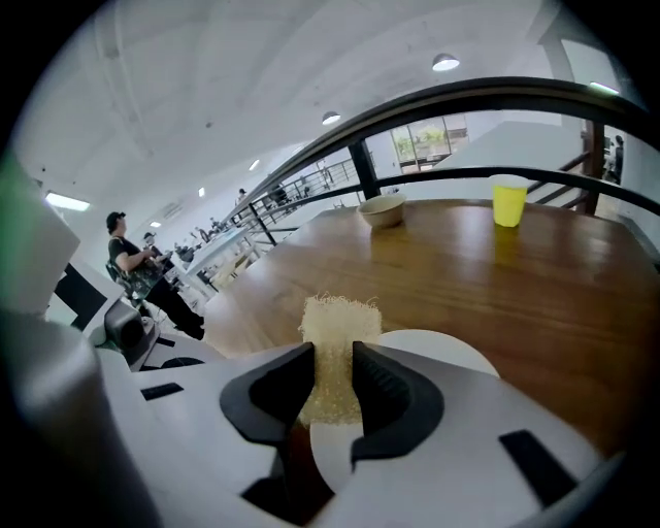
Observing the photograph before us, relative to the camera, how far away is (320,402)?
0.101m

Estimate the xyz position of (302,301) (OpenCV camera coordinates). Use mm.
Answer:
(-51, 58, 255)

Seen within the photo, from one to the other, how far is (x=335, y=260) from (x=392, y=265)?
4.66 inches

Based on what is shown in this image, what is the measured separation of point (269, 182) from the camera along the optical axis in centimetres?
92.7

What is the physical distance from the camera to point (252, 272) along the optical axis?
455 millimetres

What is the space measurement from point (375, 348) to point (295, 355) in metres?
0.052

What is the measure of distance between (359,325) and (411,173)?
537mm

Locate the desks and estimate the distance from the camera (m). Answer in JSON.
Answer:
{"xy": [215, 252], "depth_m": 1.405}

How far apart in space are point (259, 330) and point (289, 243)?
333 mm

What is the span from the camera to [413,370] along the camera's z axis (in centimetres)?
6.2

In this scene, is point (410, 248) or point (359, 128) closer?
point (410, 248)

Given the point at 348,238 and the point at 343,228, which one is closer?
the point at 348,238

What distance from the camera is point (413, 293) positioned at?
184 millimetres

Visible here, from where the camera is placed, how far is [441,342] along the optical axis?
0.385 feet

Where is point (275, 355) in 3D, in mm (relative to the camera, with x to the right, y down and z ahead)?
(-34, 52, 82)

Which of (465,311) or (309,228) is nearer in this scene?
(465,311)

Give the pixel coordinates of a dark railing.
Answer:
[485,98]

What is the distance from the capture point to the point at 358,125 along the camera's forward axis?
396 mm

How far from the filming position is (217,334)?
0.274m
